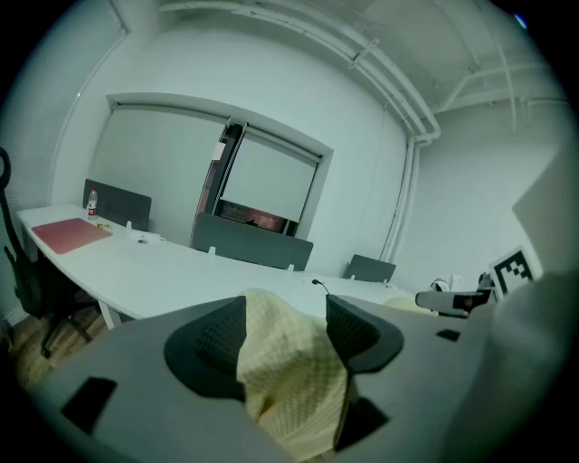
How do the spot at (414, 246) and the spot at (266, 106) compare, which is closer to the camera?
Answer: The spot at (266, 106) is in front.
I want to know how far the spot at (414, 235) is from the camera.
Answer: It's about 1290 mm away.
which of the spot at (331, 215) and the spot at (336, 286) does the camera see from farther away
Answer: That would be the spot at (331, 215).
